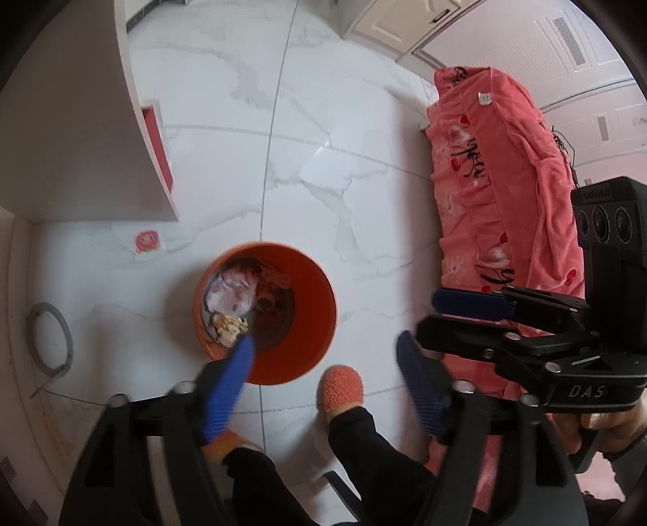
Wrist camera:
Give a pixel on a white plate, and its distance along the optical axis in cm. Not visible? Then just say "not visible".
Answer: not visible
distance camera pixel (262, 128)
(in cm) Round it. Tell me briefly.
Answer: Roughly 63 cm.
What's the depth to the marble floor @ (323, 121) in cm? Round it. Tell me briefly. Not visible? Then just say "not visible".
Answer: Looks like 71 cm.
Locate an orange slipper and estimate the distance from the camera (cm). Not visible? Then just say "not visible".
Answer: (339, 388), 63 cm
